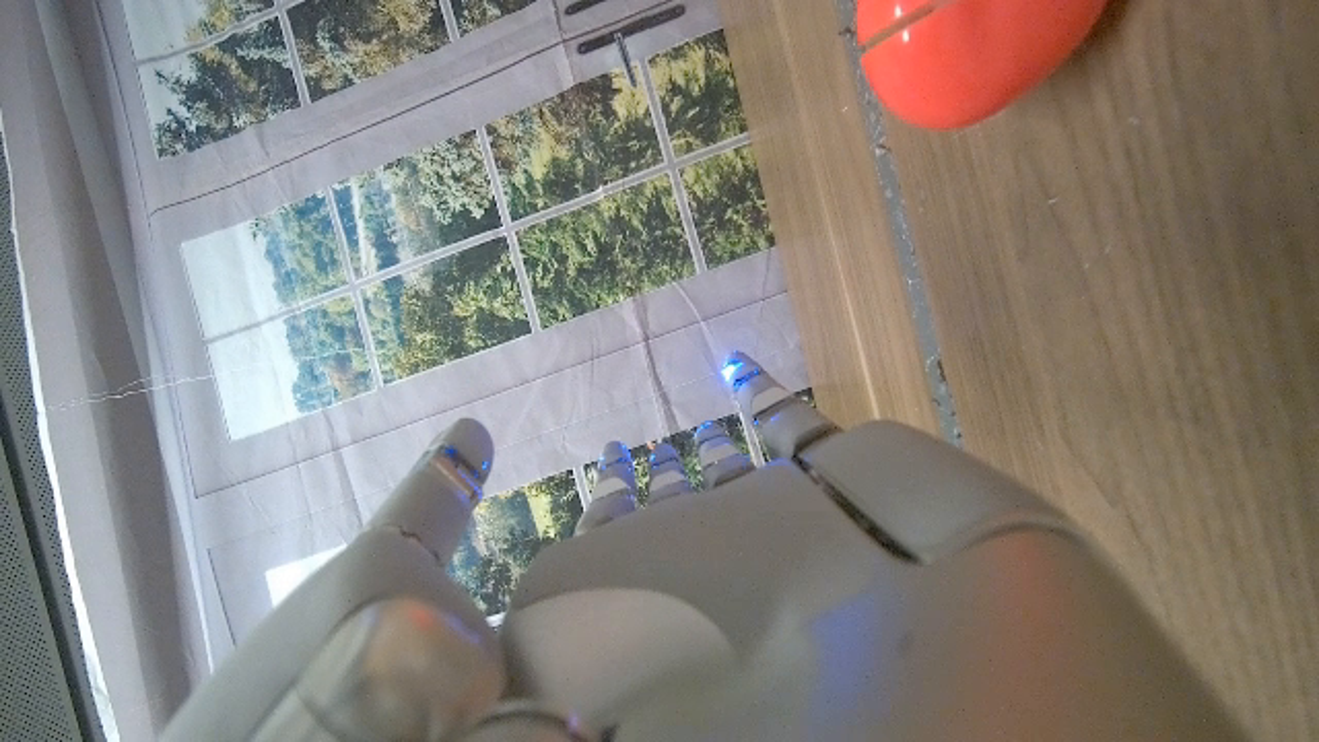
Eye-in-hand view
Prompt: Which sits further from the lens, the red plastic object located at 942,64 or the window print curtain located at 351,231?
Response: The window print curtain.

